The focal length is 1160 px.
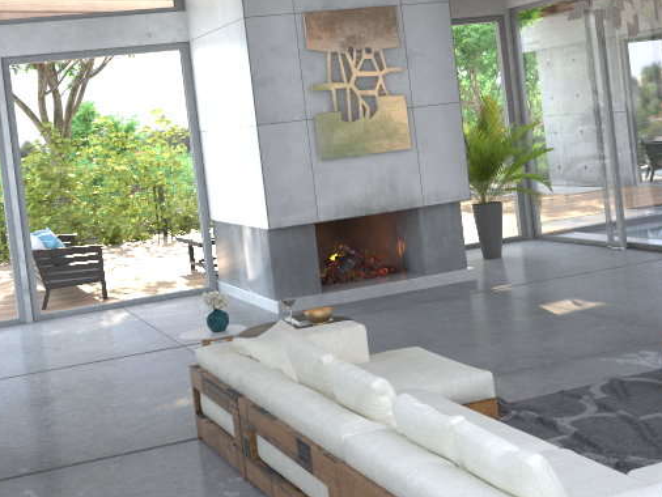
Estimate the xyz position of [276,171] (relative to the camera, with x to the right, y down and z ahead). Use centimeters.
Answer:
(-49, -69, 1043)

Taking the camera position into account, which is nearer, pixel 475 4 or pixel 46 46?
pixel 46 46

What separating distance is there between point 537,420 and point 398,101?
5.16m

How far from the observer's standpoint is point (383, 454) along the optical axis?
4.12m

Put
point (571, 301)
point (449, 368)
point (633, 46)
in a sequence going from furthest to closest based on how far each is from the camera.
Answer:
point (633, 46) → point (571, 301) → point (449, 368)

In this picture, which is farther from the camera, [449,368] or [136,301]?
[136,301]

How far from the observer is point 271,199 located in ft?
34.2

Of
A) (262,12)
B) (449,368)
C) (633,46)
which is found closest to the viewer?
(449,368)

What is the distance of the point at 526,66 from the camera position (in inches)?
525

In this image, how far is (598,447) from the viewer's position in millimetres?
5548

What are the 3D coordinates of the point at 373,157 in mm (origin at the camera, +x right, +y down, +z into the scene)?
(395, -846, 10748)

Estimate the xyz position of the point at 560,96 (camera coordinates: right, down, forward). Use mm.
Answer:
(2547, -1689, 12748)

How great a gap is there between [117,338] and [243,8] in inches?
123

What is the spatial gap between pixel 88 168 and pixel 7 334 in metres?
1.90

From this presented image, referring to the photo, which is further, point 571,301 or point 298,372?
point 571,301

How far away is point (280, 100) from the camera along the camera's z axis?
409 inches

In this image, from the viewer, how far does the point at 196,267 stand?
40.8 ft

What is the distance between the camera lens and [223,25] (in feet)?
35.7

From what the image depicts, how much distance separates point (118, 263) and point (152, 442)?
5.69m

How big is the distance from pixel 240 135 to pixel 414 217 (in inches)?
73.1

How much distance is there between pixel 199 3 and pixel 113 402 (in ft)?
16.9

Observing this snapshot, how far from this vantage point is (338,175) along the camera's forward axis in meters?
10.6

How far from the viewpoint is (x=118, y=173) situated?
39.6 feet
